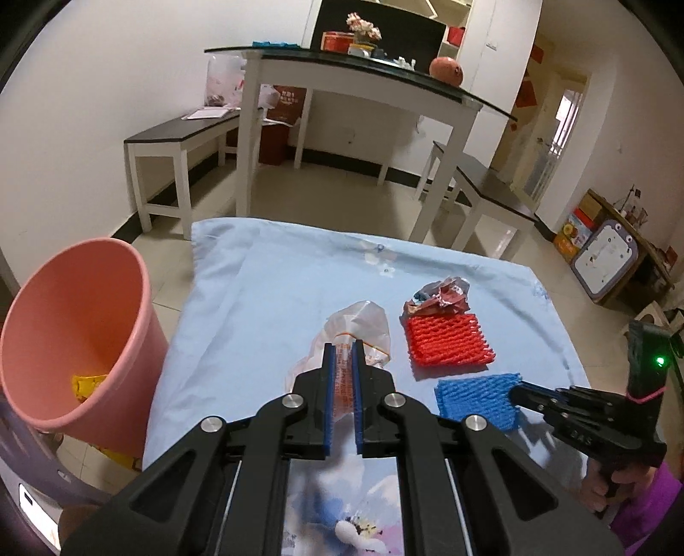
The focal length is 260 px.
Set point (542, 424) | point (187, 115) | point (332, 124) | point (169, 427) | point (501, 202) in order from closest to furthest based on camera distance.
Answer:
point (169, 427), point (542, 424), point (501, 202), point (187, 115), point (332, 124)

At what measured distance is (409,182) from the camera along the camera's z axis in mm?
1856

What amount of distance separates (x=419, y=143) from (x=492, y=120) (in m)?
0.621

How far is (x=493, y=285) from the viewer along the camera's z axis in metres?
0.338

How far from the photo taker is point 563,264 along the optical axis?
5.866 ft

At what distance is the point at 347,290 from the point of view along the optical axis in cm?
28.2

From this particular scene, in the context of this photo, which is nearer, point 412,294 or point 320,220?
point 412,294

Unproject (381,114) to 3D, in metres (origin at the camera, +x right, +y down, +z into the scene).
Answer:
(0.269, -1.151, 1.540)

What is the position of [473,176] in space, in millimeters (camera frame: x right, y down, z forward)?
(573, -464, 990)

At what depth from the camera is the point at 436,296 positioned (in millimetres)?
255

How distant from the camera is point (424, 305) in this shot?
25.3 centimetres

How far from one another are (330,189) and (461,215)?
0.993m

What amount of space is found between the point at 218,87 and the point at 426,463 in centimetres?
173.6

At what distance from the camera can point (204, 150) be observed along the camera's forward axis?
52.59 inches

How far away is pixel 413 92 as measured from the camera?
538mm

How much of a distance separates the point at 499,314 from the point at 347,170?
1760mm

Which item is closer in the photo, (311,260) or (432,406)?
(432,406)

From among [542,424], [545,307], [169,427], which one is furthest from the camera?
[545,307]

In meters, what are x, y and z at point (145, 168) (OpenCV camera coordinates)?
(-0.877, -0.507, 0.848)

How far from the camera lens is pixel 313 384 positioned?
0.089 meters

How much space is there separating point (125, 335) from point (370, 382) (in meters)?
0.361

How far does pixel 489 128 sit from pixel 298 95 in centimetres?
137.7

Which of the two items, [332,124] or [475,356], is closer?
[475,356]
